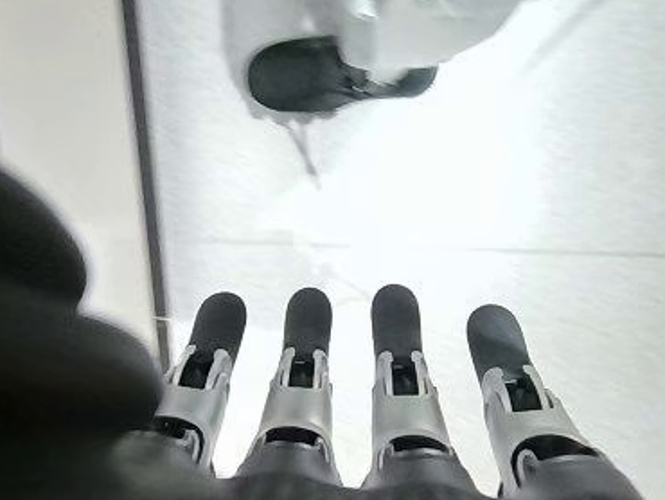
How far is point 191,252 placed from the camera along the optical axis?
58.4cm

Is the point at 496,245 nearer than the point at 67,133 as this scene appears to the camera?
No

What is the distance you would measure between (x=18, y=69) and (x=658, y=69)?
52.4 centimetres

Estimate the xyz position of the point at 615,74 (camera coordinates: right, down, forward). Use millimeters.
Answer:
(257, -157, 523)

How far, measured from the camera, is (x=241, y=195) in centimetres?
56.7

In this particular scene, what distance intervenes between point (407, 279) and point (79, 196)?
332mm

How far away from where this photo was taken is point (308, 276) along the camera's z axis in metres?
0.586

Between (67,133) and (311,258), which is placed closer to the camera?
(67,133)

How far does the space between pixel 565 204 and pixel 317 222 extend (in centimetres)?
24.8

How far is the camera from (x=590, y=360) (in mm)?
586

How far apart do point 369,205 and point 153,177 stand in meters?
0.227

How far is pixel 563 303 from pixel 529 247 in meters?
0.073

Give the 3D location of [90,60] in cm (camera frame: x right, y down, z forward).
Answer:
(-18.2, -14.1, 41.1)

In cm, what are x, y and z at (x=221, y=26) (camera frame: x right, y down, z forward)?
(-10.6, -21.0, 52.8)

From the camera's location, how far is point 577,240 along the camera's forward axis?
55.9 cm

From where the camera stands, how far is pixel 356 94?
50.7 centimetres

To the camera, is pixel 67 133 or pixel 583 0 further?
pixel 583 0

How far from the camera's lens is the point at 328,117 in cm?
54.6

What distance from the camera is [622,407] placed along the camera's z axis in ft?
1.951

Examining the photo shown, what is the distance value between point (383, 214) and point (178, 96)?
0.778ft

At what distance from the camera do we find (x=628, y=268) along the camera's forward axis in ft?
1.842
